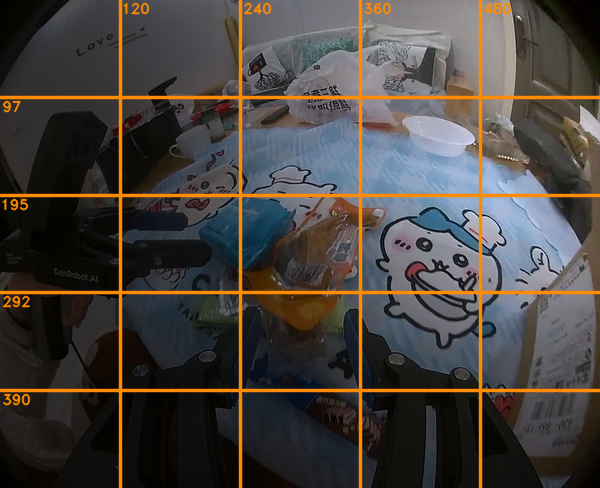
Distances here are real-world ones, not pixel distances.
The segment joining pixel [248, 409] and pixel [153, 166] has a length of 63 centimeters.
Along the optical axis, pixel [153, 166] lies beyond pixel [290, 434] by 38 centimeters.
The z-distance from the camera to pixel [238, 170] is 35 centimeters.
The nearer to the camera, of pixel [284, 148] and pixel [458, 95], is pixel [284, 148].
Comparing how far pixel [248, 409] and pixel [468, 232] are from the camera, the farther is pixel [468, 232].
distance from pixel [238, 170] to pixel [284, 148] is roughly 9 centimeters
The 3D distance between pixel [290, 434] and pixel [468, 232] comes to 26 centimeters.
